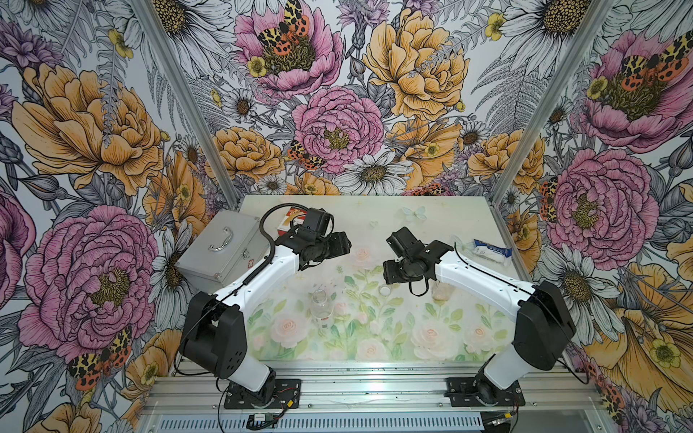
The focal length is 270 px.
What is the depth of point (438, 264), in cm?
58.3
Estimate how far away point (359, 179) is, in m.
1.20
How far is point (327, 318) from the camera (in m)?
0.80
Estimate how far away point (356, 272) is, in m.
1.01
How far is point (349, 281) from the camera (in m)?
0.98
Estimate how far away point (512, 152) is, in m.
1.10
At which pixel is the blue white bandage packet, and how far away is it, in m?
(479, 247), 1.041 m
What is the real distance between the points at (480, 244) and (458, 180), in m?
0.31
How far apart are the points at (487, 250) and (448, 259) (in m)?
0.53
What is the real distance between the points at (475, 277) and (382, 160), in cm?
70.3
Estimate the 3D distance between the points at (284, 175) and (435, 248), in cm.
78.4
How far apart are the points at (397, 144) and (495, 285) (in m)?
0.71
